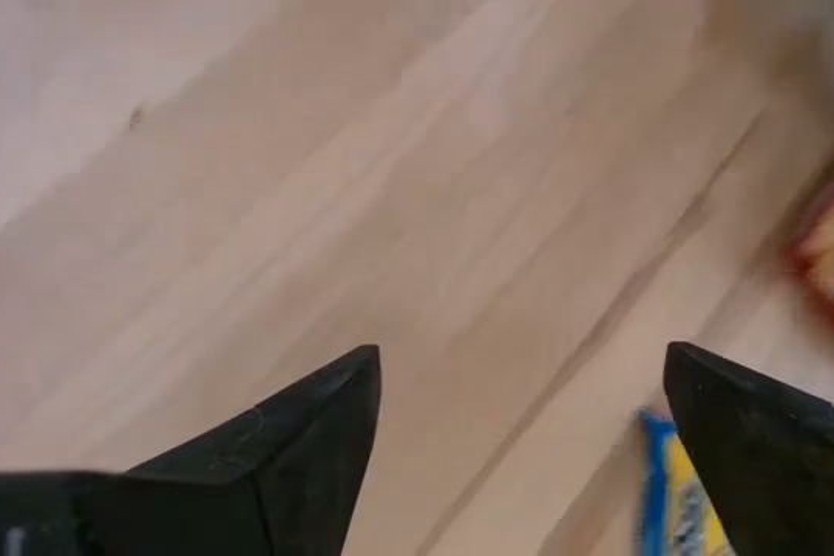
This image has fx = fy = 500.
The in-plane displacement between the gripper axis and the yellow-blue noodle packet amounts to 0.080 m right and 0.122 m down.
The approach-axis offset between the TCP and the yellow-blue noodle packet is 0.077 m.
